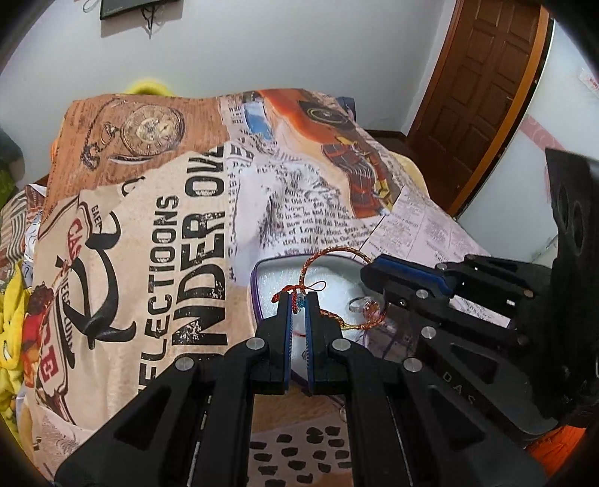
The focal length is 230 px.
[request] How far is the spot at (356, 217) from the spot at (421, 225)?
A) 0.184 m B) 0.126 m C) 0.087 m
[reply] C
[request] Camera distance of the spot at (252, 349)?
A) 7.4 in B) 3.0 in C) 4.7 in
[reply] B
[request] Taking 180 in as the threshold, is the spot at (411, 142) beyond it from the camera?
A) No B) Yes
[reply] A
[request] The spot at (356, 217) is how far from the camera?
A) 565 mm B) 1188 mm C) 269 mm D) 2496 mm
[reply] C
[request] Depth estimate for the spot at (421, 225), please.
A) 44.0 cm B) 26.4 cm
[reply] B
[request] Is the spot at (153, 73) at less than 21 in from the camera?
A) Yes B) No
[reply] B
